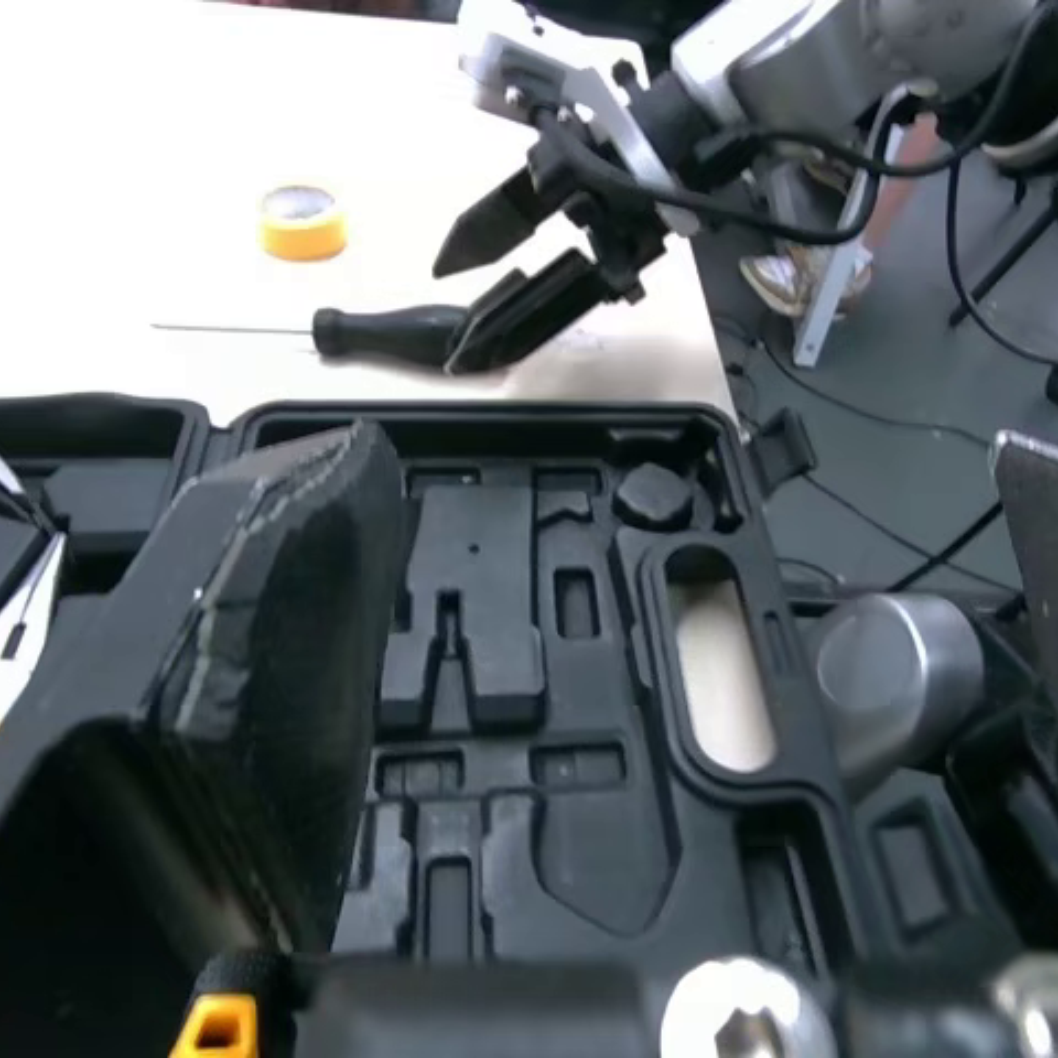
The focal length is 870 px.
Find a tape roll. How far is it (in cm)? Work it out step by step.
Location: (303, 219)
Endpoints: (261, 223), (344, 223)
Span in the image = 344 - 261 = 83 px
Real span ~ 4.1 cm
Distance = focal length * real span / span in the image = 870 * 4.1 / 83 = 43.0 cm
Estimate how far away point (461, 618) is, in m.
0.282
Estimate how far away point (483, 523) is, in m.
0.310
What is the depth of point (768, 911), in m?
0.240
